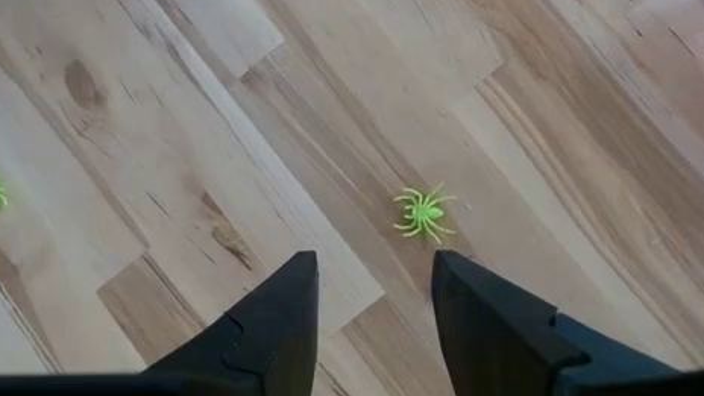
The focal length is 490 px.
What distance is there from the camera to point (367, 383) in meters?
0.268

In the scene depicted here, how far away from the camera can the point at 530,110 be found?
0.264 m

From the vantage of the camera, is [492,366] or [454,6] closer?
[492,366]

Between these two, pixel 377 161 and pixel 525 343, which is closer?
pixel 525 343

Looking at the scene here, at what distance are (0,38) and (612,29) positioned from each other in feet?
1.150

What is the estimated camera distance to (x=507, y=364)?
0.236 feet

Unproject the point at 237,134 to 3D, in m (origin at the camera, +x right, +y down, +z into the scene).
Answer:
(-0.065, -0.036, 0.275)

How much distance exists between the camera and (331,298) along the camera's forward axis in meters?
0.270

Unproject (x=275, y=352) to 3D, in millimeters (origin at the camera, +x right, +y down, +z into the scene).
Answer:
(-10, 20, 63)

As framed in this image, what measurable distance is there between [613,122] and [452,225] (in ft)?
0.326

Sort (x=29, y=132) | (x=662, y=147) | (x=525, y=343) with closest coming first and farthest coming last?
(x=525, y=343) < (x=662, y=147) < (x=29, y=132)

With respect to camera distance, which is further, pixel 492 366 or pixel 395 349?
pixel 395 349

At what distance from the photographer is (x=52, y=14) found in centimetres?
28.4

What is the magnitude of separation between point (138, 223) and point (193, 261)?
0.039 m

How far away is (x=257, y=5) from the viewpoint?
0.903ft

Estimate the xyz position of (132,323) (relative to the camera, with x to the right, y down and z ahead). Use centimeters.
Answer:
(-12.5, 7.2, 27.7)

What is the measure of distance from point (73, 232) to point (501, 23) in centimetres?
26.8

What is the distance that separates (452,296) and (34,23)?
0.309 meters

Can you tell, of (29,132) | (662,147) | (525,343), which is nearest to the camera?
(525,343)

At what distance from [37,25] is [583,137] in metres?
0.319

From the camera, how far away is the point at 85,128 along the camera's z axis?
0.281 m

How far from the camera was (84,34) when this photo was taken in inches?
11.10

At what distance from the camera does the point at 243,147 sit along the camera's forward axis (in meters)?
0.274
